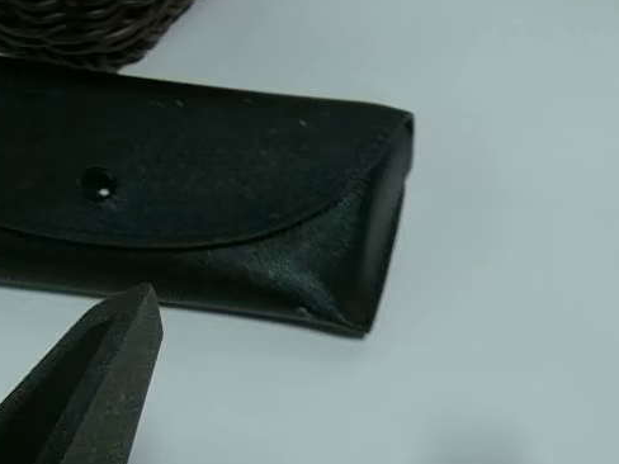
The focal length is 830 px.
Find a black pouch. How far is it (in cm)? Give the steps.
Position in the image: (50, 178)
Opposite edges: (93, 292), (123, 77)
Apparent span = sqrt((123 - 93)^2 + (292 - 77)^2) = 217 px
Real span ≈ 6.1 cm
Distance from the camera = focal length * real span / apparent span = 830 * 6.1 / 217 = 23.3 cm
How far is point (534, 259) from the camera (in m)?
0.266
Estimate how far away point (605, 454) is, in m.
0.225
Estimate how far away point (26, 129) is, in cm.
22.1
